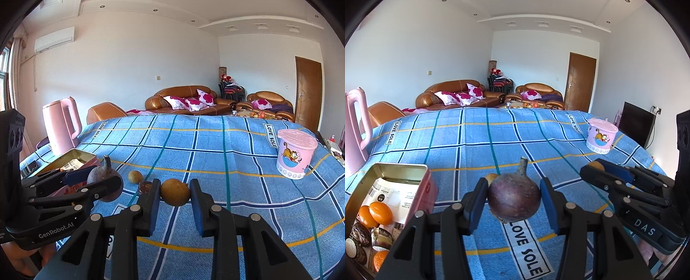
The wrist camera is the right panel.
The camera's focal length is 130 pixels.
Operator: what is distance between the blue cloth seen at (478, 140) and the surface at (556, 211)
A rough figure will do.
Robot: around 271 millimeters
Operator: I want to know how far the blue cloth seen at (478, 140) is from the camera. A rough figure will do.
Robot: around 313 millimeters
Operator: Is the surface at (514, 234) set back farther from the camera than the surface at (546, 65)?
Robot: no
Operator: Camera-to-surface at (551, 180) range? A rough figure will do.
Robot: around 230 millimeters
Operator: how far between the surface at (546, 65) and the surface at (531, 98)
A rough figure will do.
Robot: around 1472 millimeters
